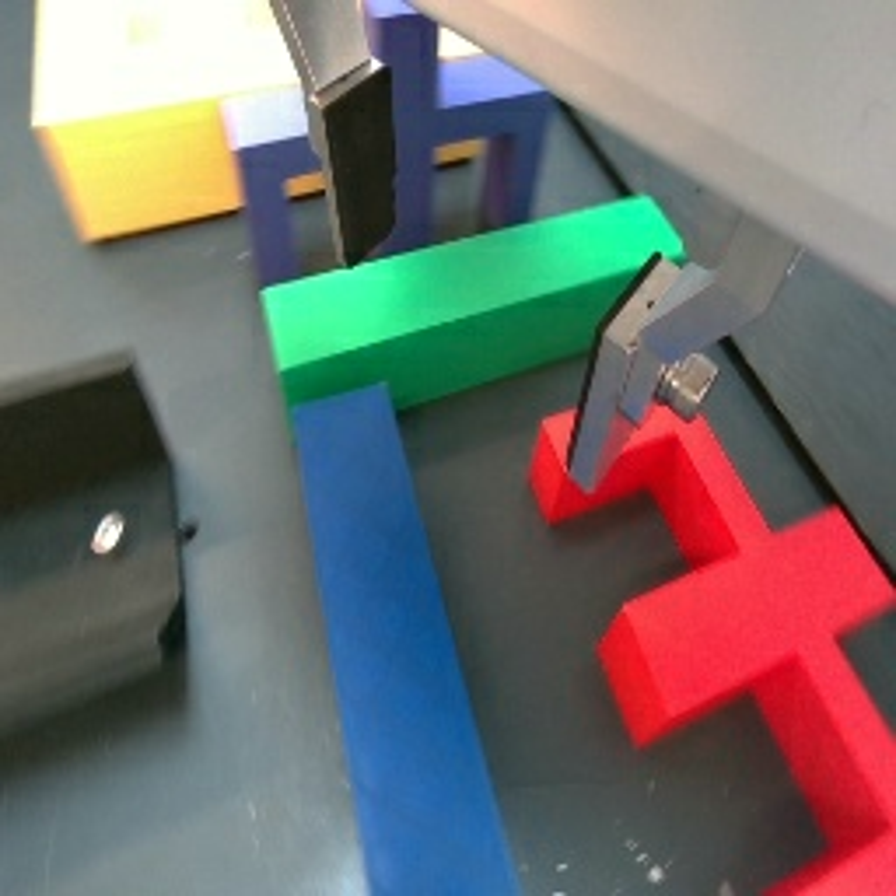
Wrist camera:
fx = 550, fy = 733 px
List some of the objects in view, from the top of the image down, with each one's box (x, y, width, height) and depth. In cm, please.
- yellow block: [32, 0, 266, 242]; 26.0 cm
- purple block: [224, 0, 329, 287]; 24.9 cm
- green rectangular block: [262, 196, 420, 214]; 23.1 cm
- blue rectangular block: [294, 385, 224, 511]; 14.6 cm
- red block: [532, 410, 364, 486]; 18.9 cm

